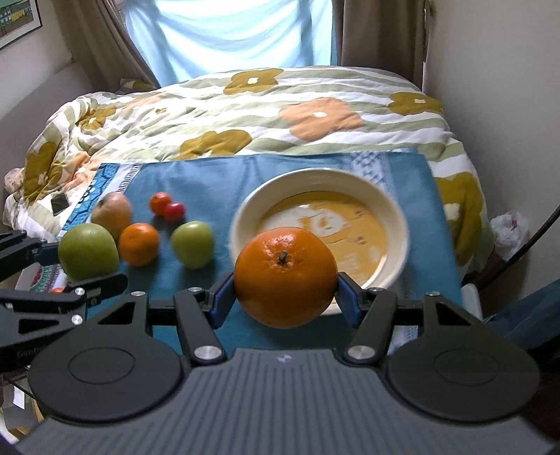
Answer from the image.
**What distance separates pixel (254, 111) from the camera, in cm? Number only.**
91.1

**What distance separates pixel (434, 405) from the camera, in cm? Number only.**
3.4

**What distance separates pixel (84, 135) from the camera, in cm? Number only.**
92.1

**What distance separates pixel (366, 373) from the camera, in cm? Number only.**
4.8

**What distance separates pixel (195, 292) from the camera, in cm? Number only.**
9.8

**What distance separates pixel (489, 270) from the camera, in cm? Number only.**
59.2

